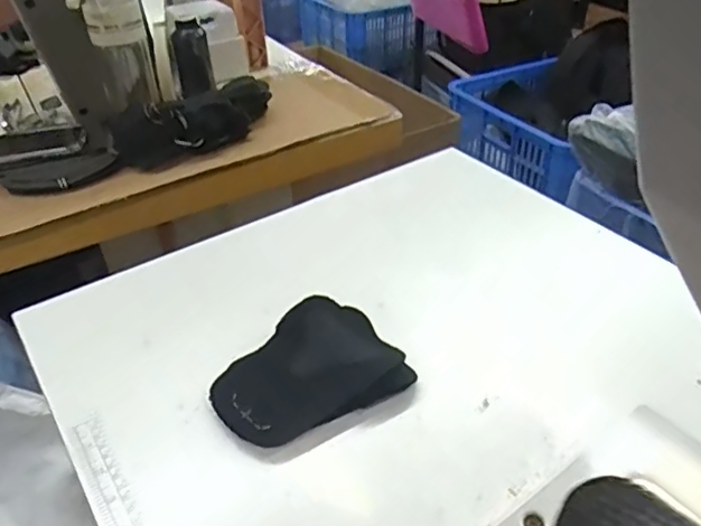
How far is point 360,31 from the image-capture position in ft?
6.006

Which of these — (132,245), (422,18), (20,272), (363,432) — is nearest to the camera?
(363,432)

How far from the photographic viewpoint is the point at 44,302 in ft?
1.860

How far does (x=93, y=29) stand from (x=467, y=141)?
2.876ft

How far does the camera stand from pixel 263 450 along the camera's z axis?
436 mm

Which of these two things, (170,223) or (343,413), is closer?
(343,413)

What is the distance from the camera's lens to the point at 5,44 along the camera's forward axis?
3.490 feet

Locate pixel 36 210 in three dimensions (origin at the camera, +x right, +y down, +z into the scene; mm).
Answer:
(-341, -57, 677)

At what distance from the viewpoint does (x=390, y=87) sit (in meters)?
1.276

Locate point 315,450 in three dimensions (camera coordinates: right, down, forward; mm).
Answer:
(-25, 133, 442)

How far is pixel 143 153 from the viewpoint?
2.418 ft

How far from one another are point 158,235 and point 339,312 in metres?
0.352

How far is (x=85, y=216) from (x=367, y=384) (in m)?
0.402

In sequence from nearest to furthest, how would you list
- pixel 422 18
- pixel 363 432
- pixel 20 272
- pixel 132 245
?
pixel 363 432 → pixel 20 272 → pixel 132 245 → pixel 422 18

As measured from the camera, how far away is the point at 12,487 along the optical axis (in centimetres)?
64.3

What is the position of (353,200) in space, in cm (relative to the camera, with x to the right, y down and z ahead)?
(0.3, -7.0, 70.3)

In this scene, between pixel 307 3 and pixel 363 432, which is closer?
pixel 363 432

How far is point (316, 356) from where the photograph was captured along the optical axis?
0.484m

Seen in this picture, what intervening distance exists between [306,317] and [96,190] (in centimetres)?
33.2

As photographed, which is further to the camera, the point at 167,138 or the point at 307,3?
the point at 307,3

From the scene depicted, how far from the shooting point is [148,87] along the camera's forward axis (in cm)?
80.0

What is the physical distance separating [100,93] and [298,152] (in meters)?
0.262

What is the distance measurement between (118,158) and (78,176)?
0.049 metres
